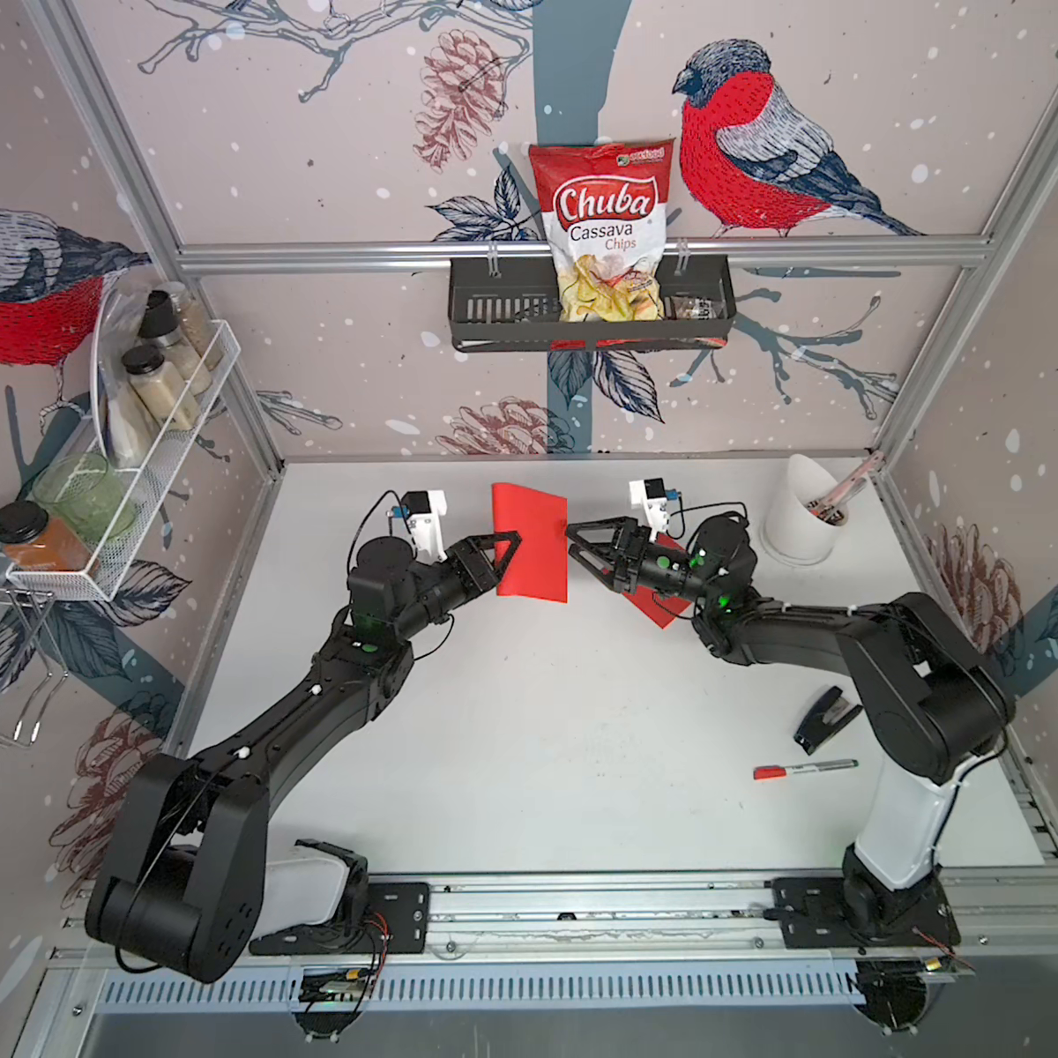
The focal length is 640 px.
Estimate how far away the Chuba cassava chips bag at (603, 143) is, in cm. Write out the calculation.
Endpoints: (532, 145), (674, 141)
Physical size ≈ 17.9 cm
Size in the image = sqrt((674 - 532)^2 + (145 - 141)^2) = 142 px
Distance = focal length * physical size / size in the image = 640 * 17.9 / 142 = 80.7 cm
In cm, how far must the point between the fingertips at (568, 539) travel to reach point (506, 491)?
10.2
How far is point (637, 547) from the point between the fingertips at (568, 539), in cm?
10.4
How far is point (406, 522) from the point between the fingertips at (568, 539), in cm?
21.4
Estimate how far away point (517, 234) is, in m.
0.971
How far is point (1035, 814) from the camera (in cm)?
84.2
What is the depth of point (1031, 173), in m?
0.854
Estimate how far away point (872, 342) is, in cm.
111.9
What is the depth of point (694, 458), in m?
1.273
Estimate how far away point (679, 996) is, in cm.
70.4
